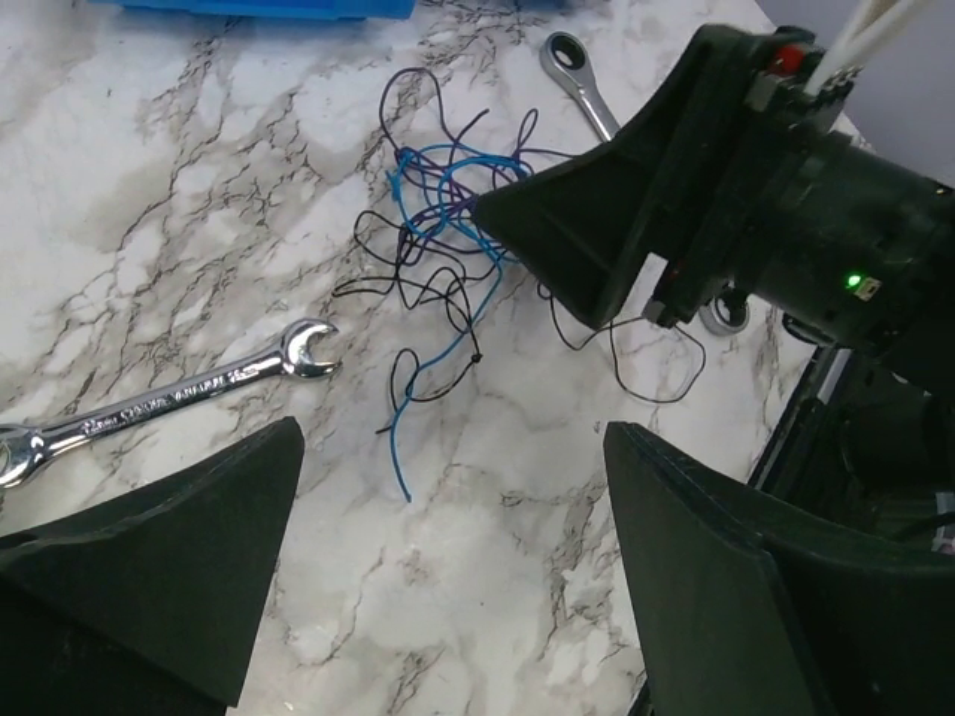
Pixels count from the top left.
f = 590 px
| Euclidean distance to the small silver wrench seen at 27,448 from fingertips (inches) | 7.3 |
